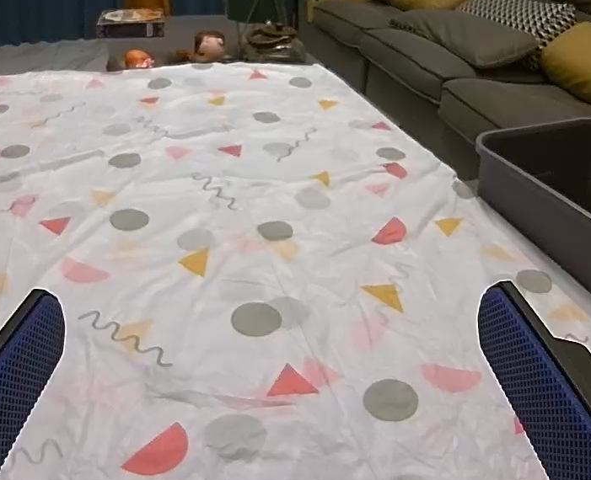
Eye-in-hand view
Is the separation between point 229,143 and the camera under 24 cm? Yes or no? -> No.
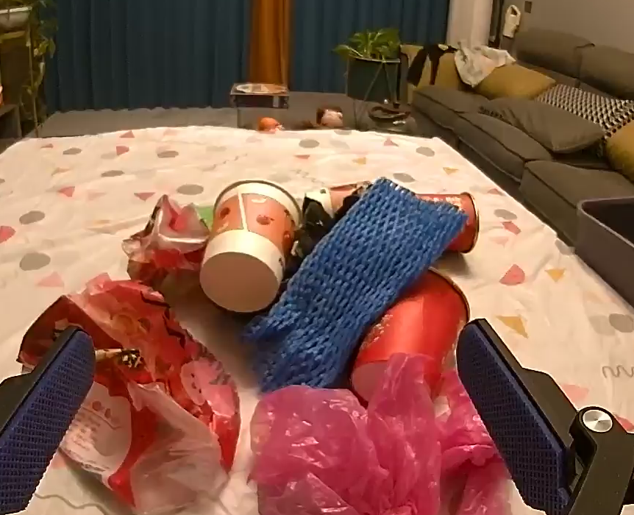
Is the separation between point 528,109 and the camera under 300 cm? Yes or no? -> Yes.
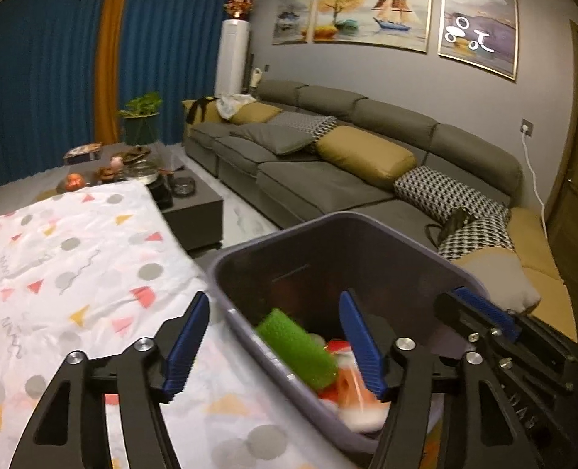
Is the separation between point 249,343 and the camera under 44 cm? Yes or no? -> Yes.
